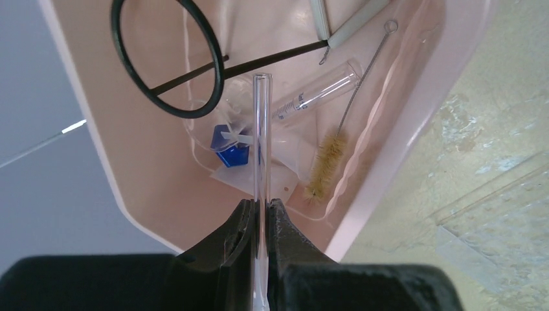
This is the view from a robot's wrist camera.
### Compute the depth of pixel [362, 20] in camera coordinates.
21.7 cm

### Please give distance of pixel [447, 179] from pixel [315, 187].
13.7 cm

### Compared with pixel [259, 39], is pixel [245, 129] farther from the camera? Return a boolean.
true

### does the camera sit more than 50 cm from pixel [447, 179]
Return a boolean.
false

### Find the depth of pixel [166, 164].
31.1 cm

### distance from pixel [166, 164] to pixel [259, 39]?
16.8 cm

